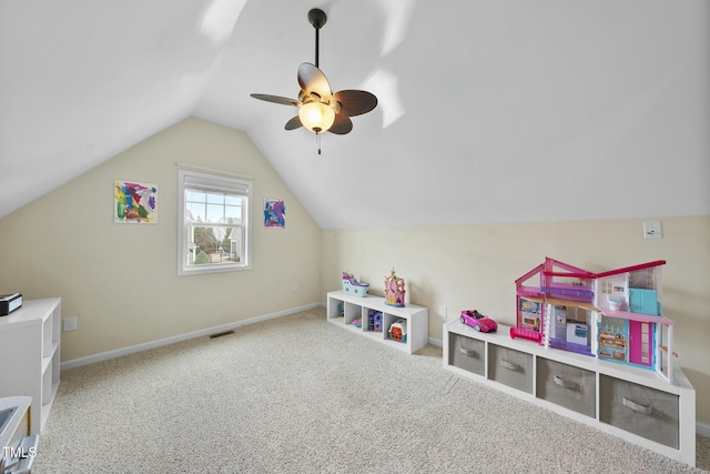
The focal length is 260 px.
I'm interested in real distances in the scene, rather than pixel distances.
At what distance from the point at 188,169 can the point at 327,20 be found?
2292mm

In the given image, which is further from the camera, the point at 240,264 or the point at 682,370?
the point at 240,264

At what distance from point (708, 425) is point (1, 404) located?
11.4ft

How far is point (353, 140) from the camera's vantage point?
102 inches

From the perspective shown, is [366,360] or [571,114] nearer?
[571,114]

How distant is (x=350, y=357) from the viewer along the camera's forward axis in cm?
259

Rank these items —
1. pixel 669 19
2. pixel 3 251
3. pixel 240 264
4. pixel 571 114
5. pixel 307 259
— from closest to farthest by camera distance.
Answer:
pixel 669 19 → pixel 571 114 → pixel 3 251 → pixel 240 264 → pixel 307 259

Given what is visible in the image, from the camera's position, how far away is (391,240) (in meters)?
3.39

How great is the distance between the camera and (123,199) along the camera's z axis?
8.58 feet

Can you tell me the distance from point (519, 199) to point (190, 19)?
8.37 ft

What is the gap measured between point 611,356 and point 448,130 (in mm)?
1936

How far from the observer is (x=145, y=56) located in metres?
1.38

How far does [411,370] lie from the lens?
2359 mm

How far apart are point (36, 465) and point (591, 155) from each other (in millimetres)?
3696

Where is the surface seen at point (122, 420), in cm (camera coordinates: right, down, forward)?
(-154, 121, 171)

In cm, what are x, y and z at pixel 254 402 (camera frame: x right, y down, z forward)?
(-74, 122, 191)

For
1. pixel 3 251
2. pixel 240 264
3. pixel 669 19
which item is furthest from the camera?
pixel 240 264

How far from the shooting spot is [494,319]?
2.51 meters

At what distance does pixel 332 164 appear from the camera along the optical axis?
3037mm

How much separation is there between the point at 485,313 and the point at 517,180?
130 centimetres

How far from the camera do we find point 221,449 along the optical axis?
4.88ft

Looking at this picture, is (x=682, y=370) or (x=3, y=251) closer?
(x=682, y=370)

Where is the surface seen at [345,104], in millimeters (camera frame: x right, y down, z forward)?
(-58, -816, 1600)
